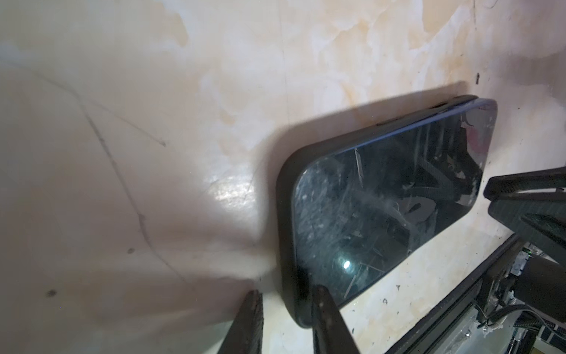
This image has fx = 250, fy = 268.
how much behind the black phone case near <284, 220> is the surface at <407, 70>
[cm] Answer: It's 3 centimeters deeper.
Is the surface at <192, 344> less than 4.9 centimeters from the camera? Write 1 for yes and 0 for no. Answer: 0
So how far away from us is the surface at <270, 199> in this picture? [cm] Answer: Around 9 centimeters.
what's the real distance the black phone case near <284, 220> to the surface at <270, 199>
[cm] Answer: Roughly 1 centimeter in a straight line.
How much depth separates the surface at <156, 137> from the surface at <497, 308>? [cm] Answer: Around 28 centimeters deeper.
